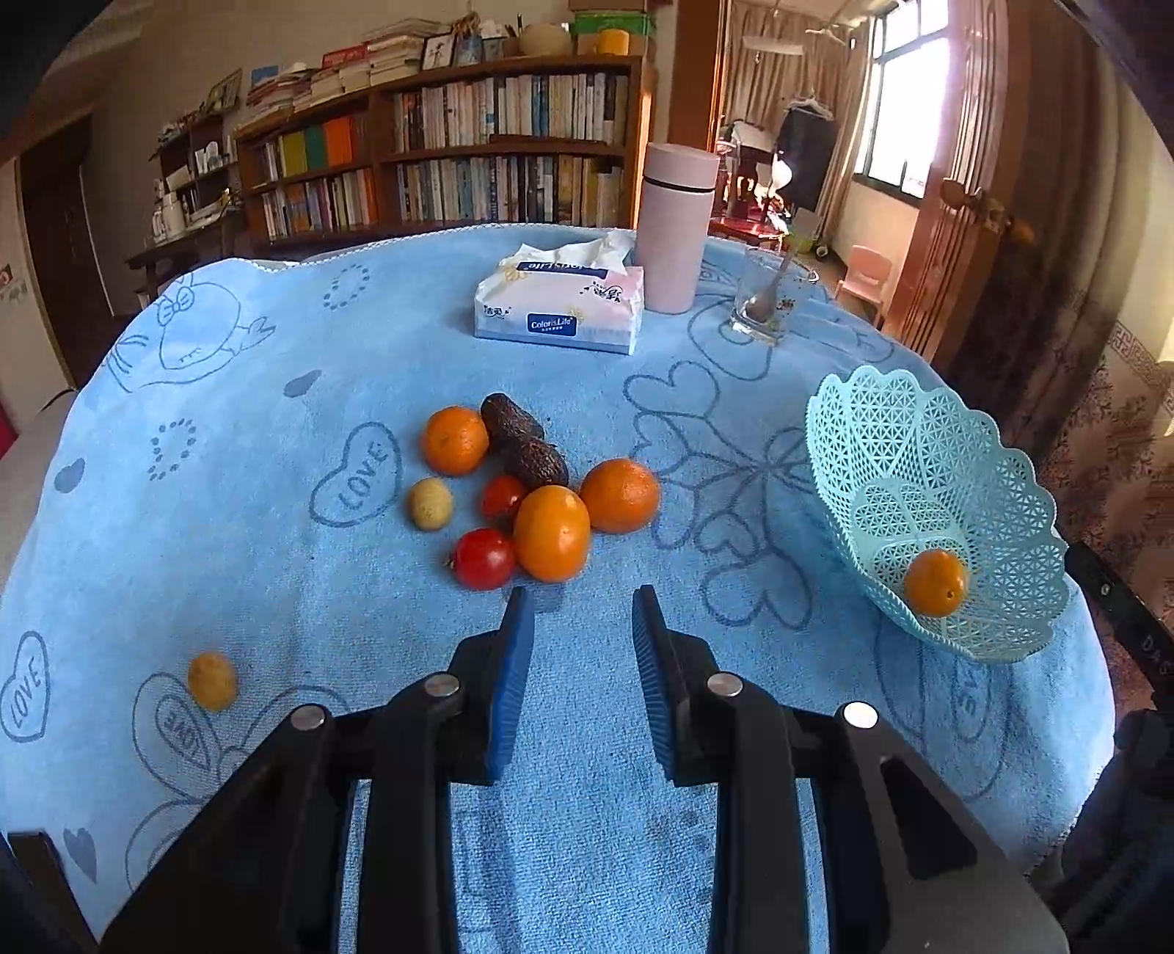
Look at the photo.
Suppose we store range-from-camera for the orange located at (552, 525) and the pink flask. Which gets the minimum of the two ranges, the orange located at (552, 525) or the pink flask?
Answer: The orange.
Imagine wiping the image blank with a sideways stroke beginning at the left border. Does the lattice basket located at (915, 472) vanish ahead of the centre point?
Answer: No.
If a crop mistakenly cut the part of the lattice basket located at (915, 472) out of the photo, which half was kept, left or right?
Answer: Left.
